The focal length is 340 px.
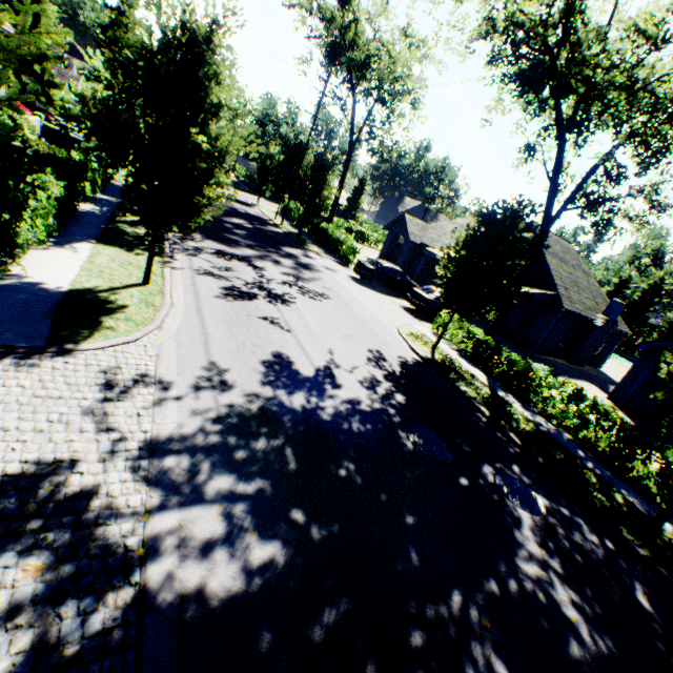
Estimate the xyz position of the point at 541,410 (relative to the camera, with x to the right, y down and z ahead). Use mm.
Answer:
(7830, 2838, 12883)

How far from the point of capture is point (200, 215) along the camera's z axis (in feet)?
26.9

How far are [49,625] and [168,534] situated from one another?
115 centimetres

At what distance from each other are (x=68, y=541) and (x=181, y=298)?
7.15 metres

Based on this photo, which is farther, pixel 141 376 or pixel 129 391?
pixel 141 376

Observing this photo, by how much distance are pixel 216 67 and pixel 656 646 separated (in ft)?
43.5

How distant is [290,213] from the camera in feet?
120

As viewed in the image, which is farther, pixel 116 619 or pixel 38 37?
pixel 38 37

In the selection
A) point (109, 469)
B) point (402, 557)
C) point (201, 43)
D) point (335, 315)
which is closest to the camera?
point (109, 469)

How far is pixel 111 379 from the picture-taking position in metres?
5.68

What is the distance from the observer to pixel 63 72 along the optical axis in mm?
41844

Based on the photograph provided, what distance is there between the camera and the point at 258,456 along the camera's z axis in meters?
5.42

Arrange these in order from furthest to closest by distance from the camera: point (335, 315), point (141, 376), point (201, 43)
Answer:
1. point (335, 315)
2. point (201, 43)
3. point (141, 376)

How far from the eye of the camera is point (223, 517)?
14.1 ft

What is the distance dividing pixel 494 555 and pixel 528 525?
5.02ft

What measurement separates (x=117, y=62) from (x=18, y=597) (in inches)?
341

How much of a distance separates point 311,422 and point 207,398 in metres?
2.05

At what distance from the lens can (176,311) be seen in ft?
28.7

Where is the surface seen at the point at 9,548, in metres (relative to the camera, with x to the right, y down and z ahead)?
(-3.10, 2.01, 3.20)

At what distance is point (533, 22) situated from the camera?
38.3ft

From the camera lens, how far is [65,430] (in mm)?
4520

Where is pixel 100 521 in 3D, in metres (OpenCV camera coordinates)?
(-2.61, 2.04, 3.72)

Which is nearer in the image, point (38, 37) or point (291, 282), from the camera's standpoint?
point (38, 37)
